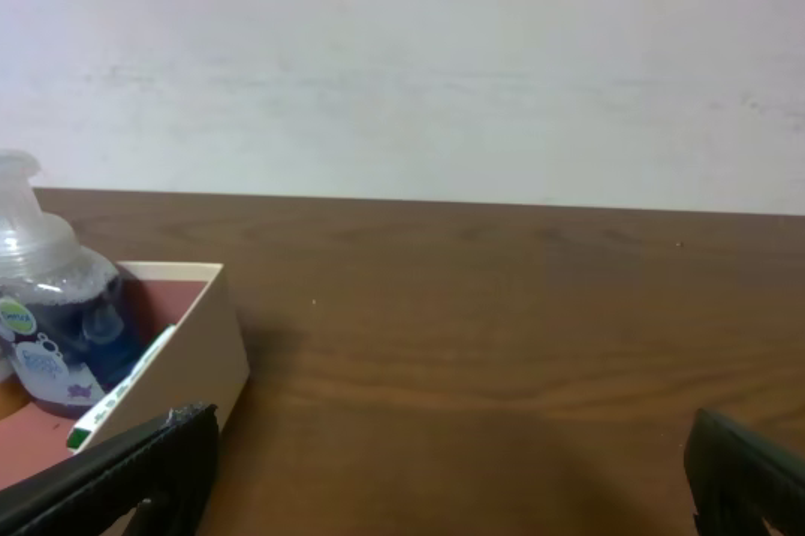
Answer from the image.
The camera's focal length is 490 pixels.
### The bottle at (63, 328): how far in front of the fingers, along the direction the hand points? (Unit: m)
0.149 m

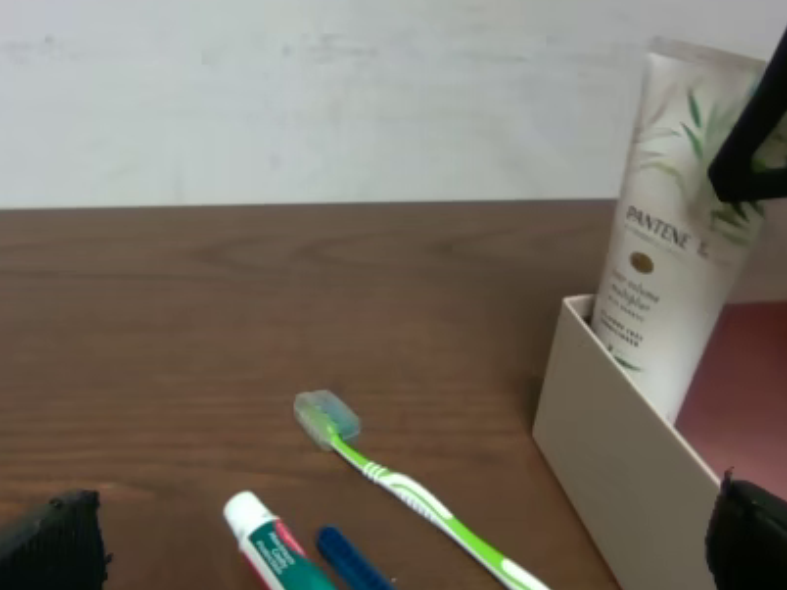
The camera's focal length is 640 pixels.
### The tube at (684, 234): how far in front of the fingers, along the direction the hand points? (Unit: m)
0.161 m

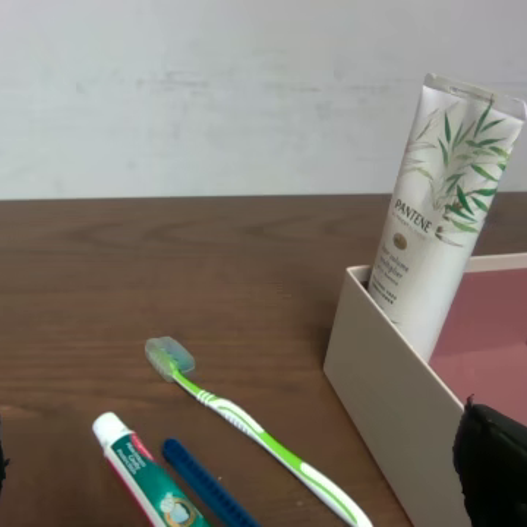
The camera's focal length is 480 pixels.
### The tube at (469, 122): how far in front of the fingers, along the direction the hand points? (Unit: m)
0.165 m

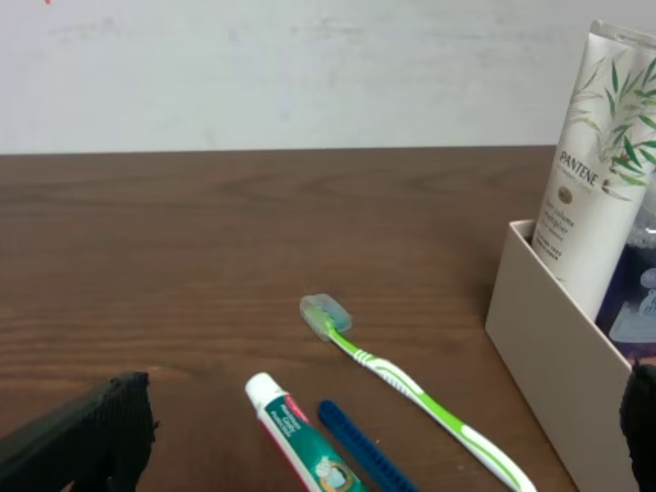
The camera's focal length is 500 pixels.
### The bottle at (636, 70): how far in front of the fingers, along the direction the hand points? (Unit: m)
0.165 m

